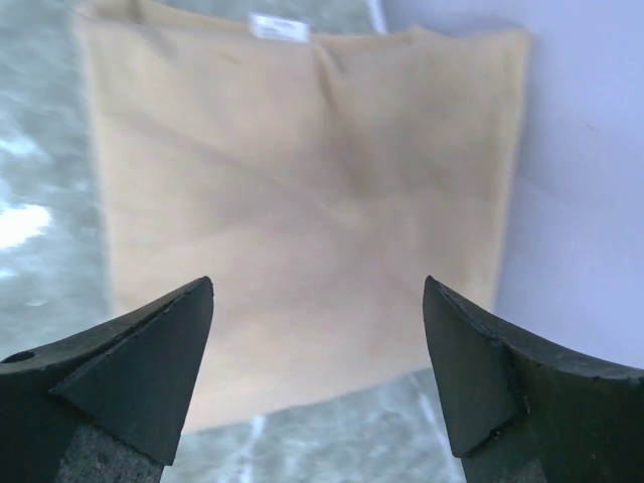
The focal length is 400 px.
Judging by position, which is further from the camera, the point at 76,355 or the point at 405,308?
the point at 405,308

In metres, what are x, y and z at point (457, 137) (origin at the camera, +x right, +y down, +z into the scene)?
(0.076, -0.061, 0.235)

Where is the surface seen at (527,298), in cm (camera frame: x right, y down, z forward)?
(12.0, 3.6, 23.9)

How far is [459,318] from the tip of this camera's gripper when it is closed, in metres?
0.059

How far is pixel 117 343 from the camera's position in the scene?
86 millimetres

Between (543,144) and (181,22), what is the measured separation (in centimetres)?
19.0

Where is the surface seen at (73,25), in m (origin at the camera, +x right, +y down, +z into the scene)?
(-0.121, -0.101, 0.184)

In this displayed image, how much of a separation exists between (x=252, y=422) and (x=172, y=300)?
172 millimetres

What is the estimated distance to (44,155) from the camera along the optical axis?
0.622 feet

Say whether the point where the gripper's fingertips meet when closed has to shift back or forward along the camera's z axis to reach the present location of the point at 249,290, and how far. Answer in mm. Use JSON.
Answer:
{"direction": "forward", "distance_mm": 90}

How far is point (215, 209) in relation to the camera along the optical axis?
0.734 feet

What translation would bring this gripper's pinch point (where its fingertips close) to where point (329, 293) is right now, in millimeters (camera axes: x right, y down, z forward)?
(5, 17, 110)

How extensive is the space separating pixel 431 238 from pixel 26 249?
233 mm

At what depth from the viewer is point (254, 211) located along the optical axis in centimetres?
23.2

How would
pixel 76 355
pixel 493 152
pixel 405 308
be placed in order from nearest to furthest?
pixel 76 355, pixel 493 152, pixel 405 308

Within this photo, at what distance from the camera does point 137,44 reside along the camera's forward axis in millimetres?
195

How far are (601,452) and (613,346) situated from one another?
0.577ft

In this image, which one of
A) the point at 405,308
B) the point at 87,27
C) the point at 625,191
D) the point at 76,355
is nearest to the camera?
the point at 76,355

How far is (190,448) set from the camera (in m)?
0.245

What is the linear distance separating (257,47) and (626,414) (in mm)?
223

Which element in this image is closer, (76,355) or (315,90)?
(76,355)

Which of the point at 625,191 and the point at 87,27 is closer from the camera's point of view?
the point at 625,191

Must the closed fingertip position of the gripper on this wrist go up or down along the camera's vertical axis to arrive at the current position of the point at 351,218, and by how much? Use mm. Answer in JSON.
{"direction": "up", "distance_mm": 32}

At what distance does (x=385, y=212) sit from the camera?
0.863 feet

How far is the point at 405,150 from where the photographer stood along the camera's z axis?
25.4 centimetres

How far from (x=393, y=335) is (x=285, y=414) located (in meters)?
0.092

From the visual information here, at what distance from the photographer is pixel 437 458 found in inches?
12.71
